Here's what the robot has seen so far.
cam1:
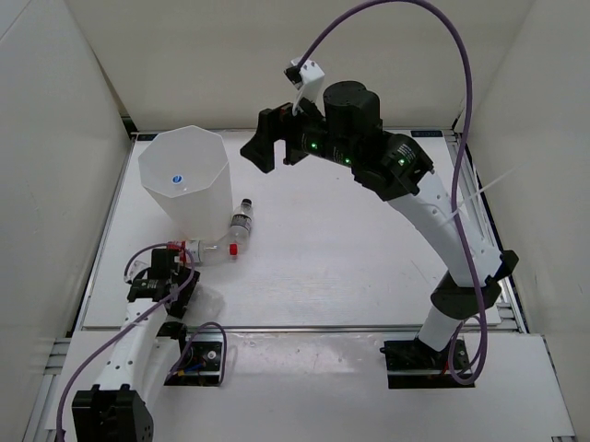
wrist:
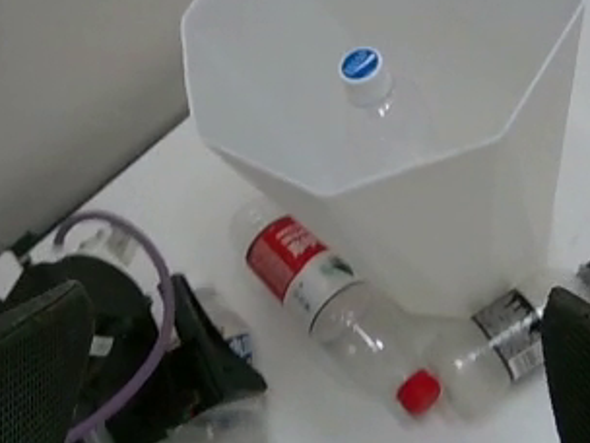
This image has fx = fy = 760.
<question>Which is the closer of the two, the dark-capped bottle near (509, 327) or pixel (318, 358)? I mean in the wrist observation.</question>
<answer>The closer one is the dark-capped bottle near (509, 327).</answer>
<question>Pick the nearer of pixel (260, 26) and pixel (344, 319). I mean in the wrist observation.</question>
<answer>Pretty sure it's pixel (260, 26).</answer>
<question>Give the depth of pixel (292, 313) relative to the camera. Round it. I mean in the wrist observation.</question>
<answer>Somewhere near 62 cm.</answer>
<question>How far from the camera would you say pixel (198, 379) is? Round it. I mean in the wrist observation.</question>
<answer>About 55 cm from the camera.</answer>
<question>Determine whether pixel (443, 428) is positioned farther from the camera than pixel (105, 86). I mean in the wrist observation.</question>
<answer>Nope.</answer>
